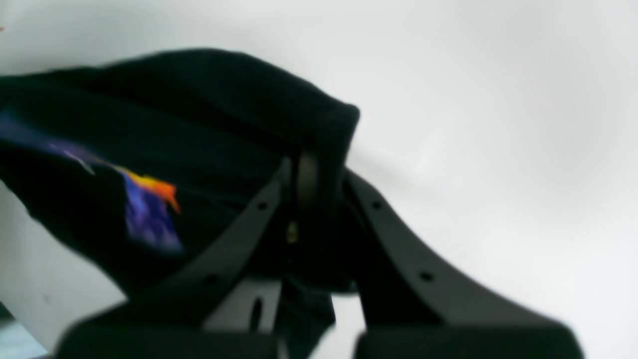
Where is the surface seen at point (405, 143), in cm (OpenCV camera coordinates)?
(7.5, -3.1, 23.5)

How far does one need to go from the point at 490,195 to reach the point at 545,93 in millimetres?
83

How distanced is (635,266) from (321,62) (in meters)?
0.28

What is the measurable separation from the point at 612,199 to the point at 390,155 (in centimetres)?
15.8

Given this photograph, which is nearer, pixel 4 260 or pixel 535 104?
pixel 535 104

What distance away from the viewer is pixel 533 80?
0.20m

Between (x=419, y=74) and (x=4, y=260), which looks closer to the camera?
(x=419, y=74)

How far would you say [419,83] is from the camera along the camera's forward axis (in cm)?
22.3

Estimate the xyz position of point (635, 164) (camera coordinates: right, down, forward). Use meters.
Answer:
(0.215, -0.011, 0.181)

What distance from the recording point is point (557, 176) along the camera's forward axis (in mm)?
202

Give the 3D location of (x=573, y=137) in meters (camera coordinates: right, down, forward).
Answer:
(0.183, -0.030, 0.194)

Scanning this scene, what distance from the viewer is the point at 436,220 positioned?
0.23 m

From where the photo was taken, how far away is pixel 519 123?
20.6 cm

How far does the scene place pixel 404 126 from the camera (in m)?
0.23

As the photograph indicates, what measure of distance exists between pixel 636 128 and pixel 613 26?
7.0 centimetres

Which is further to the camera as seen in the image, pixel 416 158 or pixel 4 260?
pixel 4 260

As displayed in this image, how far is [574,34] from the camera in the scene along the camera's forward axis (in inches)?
7.22

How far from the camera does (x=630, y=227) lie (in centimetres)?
18.8

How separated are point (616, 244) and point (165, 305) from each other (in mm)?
281

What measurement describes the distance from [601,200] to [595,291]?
0.07 meters

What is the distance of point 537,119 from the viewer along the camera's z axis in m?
0.20
